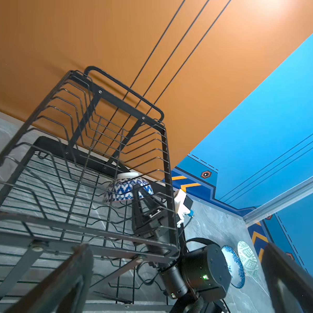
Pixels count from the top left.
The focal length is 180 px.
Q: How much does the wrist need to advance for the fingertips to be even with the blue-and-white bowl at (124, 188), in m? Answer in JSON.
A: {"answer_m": 0.234}
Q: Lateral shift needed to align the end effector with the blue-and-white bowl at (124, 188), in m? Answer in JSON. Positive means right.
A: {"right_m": -0.108}
